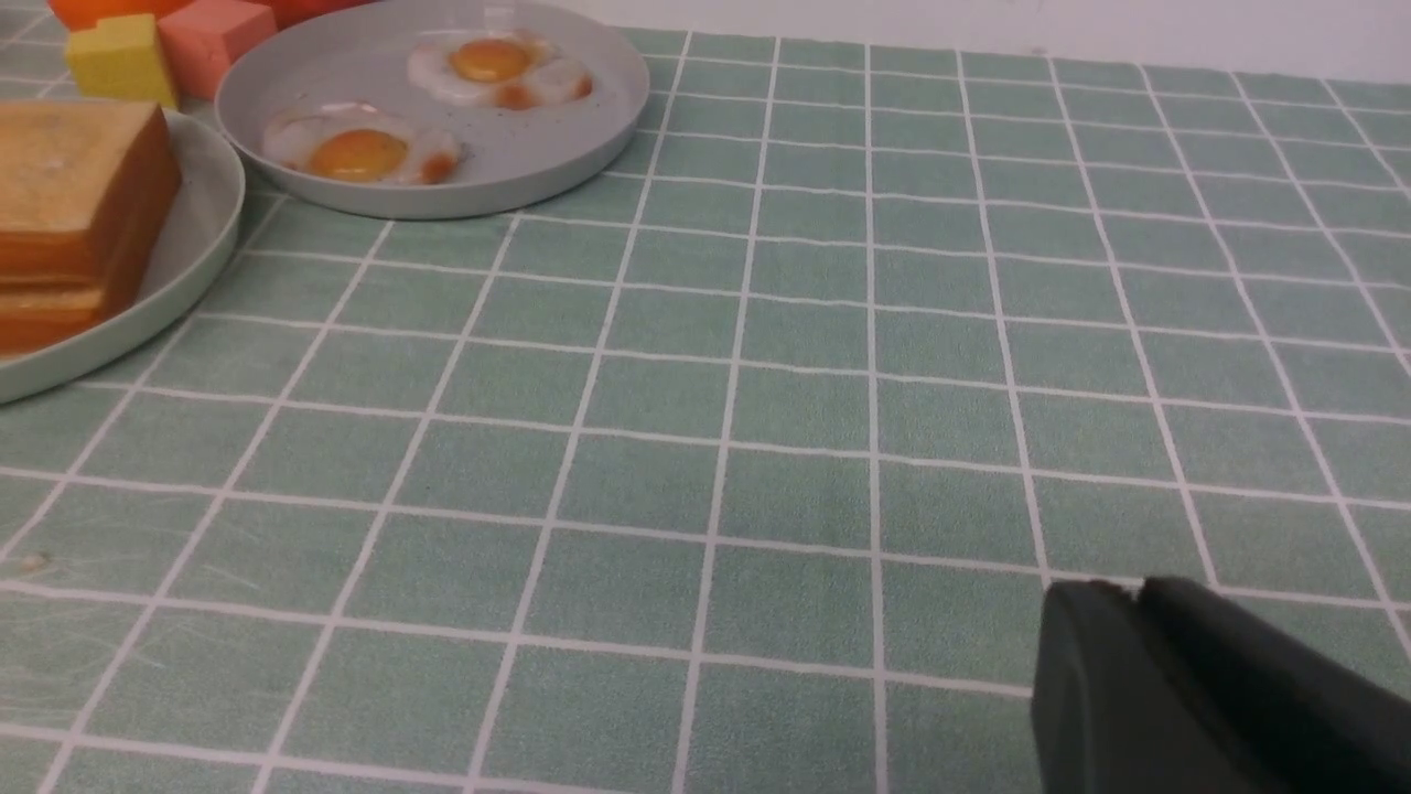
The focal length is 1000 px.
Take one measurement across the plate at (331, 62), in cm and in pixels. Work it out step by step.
Physical size ≈ 18.0 cm
Opposite edges: (215, 109), (643, 109)
Size in pixels = 643 − 215 = 428 px
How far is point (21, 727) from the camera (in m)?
0.240
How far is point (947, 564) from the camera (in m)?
0.287
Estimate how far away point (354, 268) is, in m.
0.378
